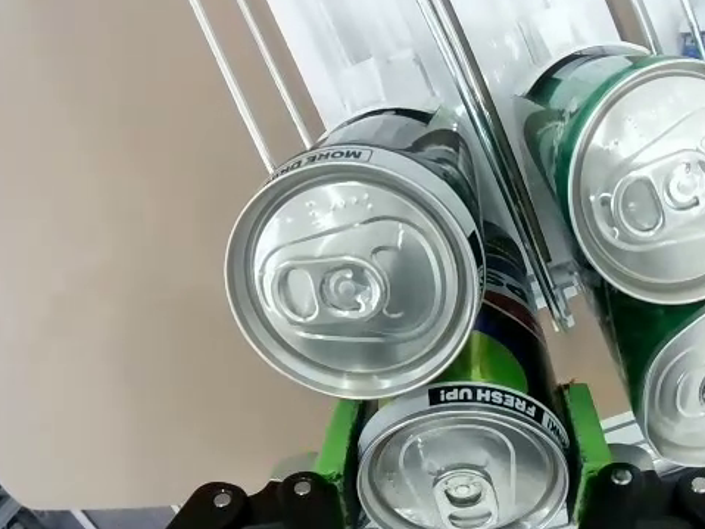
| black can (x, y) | (458, 484) |
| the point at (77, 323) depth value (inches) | 13 |
